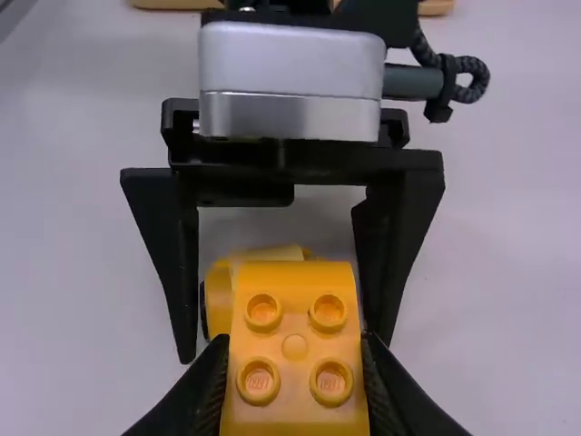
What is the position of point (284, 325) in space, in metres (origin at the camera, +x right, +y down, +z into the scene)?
(-0.002, 0.025, 0.086)

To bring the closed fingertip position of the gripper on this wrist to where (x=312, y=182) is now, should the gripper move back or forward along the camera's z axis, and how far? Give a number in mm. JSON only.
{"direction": "forward", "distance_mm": 54}

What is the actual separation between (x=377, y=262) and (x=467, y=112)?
0.671ft

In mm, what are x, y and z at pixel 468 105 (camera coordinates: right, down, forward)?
(149, -98, 298)

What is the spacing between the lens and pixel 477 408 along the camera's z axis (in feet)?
0.510

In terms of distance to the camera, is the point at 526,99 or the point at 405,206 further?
the point at 526,99

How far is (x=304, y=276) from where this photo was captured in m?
0.094

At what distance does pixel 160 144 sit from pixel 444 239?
0.197 meters

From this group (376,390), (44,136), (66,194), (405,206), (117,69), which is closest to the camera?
(376,390)

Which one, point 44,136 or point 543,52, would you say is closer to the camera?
point 44,136

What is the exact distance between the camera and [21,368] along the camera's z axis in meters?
0.156

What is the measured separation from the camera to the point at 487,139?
0.272 metres

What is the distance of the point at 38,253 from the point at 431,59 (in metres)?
0.212

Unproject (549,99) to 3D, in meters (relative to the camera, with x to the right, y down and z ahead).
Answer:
(0.228, -0.109, 0.312)

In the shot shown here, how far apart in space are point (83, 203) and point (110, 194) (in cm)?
1.6

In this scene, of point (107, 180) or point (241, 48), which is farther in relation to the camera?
point (107, 180)

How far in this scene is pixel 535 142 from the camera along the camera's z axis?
273 mm

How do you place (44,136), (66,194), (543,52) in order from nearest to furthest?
1. (66,194)
2. (44,136)
3. (543,52)

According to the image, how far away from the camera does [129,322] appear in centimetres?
17.1

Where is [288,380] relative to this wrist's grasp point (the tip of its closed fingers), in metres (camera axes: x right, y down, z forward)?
(-0.001, 0.001, -0.015)

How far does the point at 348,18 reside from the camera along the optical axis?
0.080m

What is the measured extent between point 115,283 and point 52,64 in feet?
0.772

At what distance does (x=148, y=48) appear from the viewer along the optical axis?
32.7cm

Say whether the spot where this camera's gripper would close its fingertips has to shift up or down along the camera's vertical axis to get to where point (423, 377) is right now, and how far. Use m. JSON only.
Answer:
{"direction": "down", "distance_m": 0.036}

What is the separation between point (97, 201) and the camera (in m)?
0.215

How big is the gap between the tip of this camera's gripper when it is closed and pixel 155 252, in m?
0.066

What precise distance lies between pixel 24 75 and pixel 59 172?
128mm
